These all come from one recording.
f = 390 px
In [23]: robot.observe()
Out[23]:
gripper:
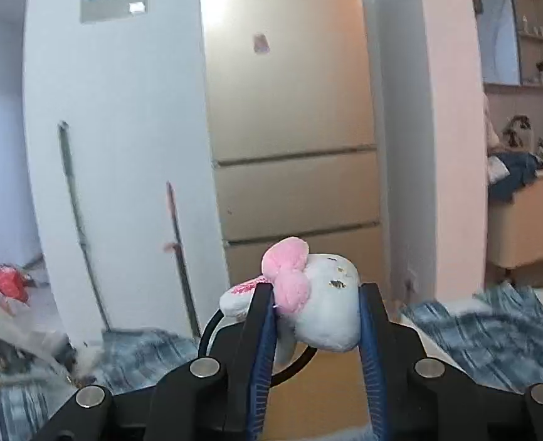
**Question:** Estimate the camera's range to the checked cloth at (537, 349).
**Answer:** 38.6cm

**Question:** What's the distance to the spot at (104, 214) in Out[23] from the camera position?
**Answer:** 165.0cm

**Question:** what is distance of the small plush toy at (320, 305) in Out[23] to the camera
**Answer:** 11.0cm

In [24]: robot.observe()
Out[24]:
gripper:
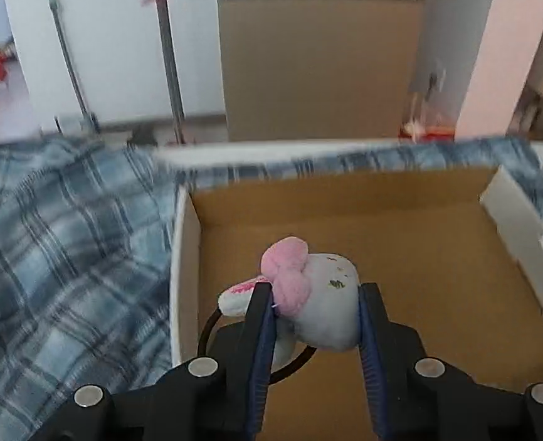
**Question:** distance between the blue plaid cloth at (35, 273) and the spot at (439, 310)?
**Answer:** 26.7cm

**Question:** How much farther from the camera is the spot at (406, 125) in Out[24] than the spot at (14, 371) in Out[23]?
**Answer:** 87.6cm

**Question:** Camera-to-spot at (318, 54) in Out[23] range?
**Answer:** 110.9cm

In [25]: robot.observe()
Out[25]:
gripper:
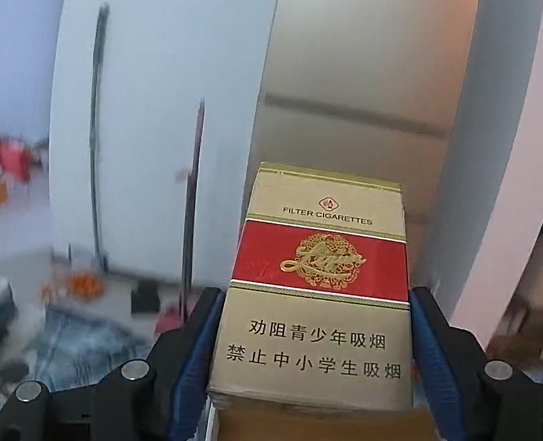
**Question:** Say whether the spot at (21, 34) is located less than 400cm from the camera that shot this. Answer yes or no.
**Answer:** yes

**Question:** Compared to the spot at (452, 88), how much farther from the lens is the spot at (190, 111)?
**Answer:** 55.2cm

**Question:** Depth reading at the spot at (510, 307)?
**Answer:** 167.4cm

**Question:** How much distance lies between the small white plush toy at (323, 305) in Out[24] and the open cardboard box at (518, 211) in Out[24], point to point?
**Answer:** 21.9cm

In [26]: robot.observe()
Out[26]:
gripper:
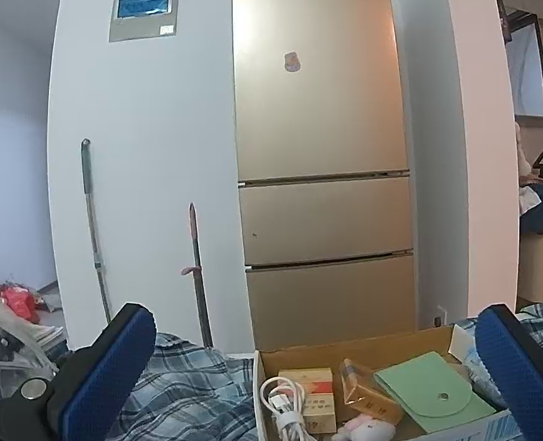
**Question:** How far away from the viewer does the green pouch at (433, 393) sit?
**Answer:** 28.7cm

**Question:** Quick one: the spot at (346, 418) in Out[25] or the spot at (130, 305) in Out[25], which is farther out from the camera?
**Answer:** the spot at (130, 305) in Out[25]

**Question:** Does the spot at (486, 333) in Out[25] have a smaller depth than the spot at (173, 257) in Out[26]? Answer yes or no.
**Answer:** yes

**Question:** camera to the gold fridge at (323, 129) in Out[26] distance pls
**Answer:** 110.7cm

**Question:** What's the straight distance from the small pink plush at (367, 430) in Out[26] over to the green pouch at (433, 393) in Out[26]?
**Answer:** 6.8cm

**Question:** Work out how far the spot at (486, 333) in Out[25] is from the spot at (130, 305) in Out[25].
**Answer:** 148.0cm

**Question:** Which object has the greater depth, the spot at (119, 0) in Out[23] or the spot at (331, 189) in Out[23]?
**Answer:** the spot at (119, 0) in Out[23]

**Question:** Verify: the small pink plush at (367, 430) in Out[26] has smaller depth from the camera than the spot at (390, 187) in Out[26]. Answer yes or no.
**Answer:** yes

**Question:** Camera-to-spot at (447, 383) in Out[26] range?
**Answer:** 29.6cm

